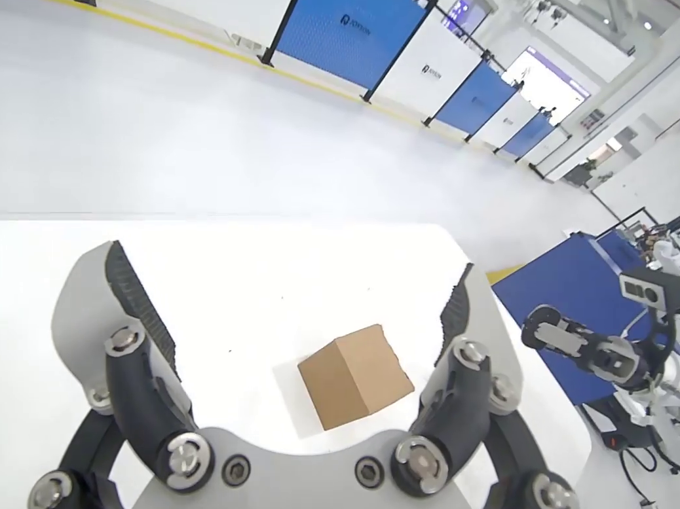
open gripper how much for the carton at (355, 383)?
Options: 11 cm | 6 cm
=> 11 cm
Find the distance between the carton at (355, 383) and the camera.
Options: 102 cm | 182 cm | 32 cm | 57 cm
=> 32 cm
